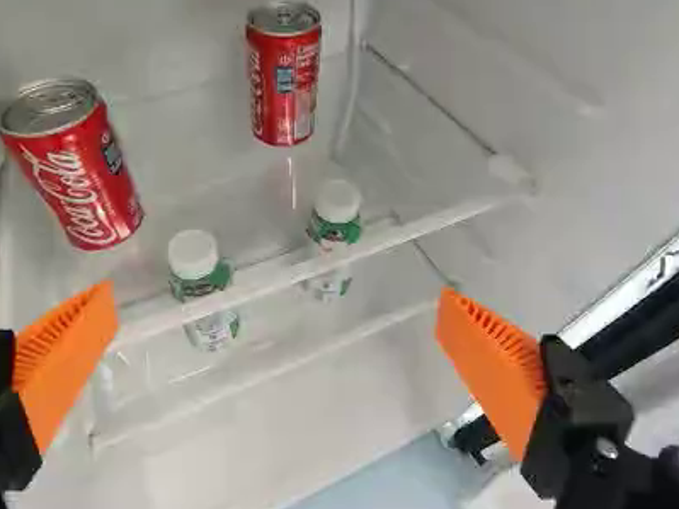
If a point cloud filter discards everything beyond a cutoff distance, which of the white-capped bottle at column 201, row 273 or the red can at column 57, row 133 could survive while the other is cut?
The red can
Would a coin placed midway between the red can at column 57, row 133 and the white-capped bottle at column 201, row 273 be on the left of the white-capped bottle at column 201, row 273 in the photo?
Yes
Suppose a depth sensor read the white-capped bottle at column 201, row 273 as exactly as far away as the red can at column 57, row 133, and the reading for the red can at column 57, row 133 was accurate. Was the reading for the white-capped bottle at column 201, row 273 too low or too high?
Too low
Trimming the picture from its left side, which would disappear sooner: the white-capped bottle at column 201, row 273 or the red can at column 57, row 133?
The red can
